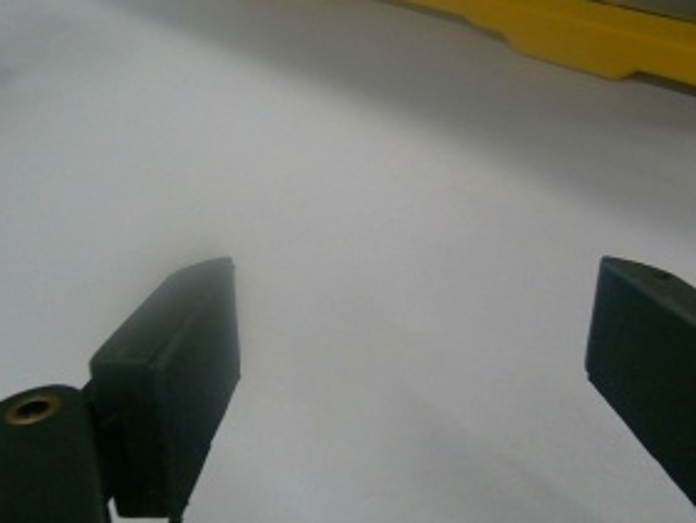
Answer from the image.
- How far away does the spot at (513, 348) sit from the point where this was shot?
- 0.170m
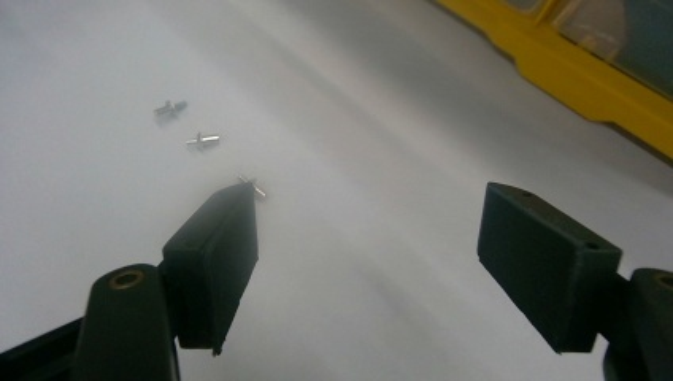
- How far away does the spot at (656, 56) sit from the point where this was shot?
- 0.171m
